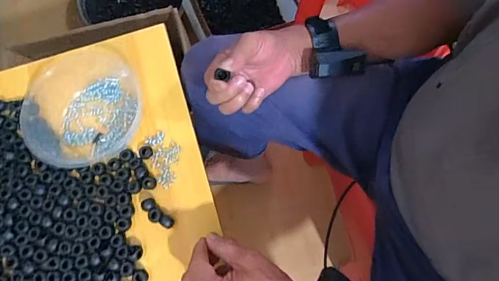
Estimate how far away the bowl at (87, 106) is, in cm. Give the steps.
Opposite edges: (80, 49), (80, 168)
Physical size ≈ 15.4 cm
Apparent size = 168 - 49 = 119 px
Focal length ≈ 350 px
Depth = focal length · physical size / apparent size = 350 · 15.4 / 119 = 45.3 cm
